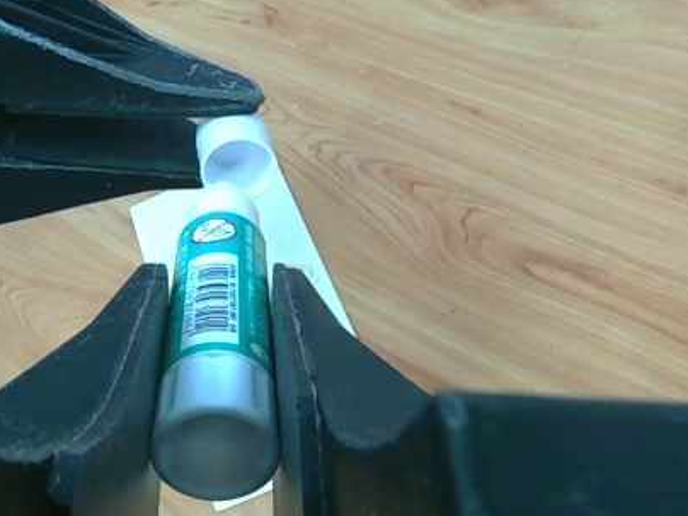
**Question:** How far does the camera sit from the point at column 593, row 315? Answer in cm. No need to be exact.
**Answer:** 43

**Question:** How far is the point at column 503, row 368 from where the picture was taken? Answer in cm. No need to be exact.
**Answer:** 42

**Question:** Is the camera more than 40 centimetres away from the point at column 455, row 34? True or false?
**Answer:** true

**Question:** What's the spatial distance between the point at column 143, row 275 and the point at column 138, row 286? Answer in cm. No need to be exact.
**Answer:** 1

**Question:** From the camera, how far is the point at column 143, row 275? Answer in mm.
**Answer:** 135

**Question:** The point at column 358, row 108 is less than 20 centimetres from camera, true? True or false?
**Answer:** false

